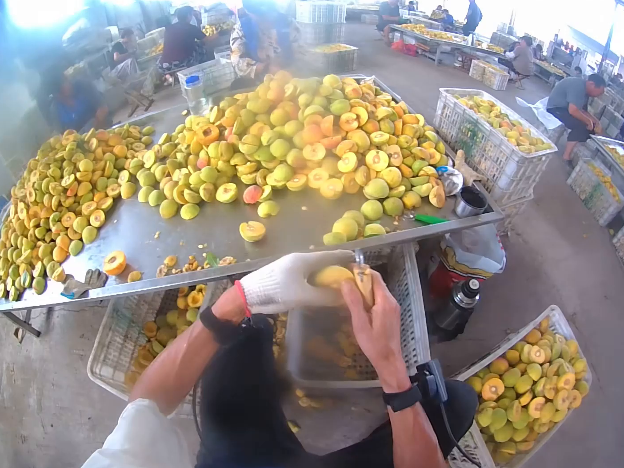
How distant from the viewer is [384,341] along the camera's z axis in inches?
13.11

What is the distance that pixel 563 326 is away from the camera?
2.043 feet

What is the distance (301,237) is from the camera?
0.691m

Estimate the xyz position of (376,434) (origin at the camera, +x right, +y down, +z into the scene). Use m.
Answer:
(0.120, 0.385, 0.410)

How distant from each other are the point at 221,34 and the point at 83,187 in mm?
3773

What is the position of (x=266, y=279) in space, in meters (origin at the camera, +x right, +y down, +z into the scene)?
(-0.058, 0.057, 0.340)

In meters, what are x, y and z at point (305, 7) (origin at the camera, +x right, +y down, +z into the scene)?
(-0.123, -2.943, 2.642)

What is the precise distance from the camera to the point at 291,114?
0.816 metres

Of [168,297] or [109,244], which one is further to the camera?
[168,297]

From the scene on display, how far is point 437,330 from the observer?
87.0cm

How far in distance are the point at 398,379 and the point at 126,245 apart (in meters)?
0.792

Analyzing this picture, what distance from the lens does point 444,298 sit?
0.841 meters

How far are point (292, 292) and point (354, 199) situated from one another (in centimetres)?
49.9

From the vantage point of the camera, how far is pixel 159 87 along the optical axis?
2.799 metres

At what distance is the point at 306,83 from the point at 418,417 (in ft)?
2.984

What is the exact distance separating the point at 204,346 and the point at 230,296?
8.1cm

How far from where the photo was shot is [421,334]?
651 millimetres

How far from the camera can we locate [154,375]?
0.291 m

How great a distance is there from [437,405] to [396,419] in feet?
0.215
